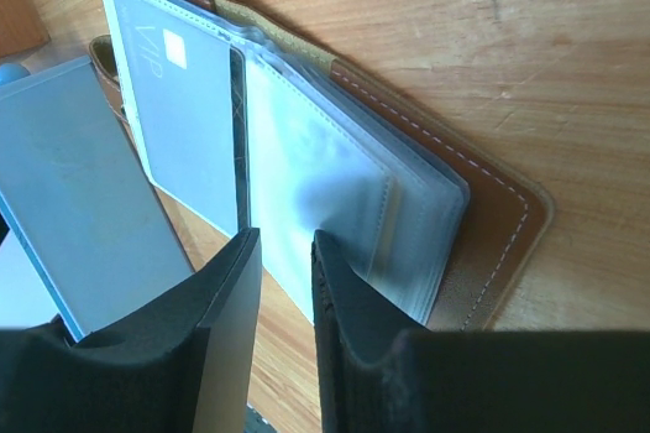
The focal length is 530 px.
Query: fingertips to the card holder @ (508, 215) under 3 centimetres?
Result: No
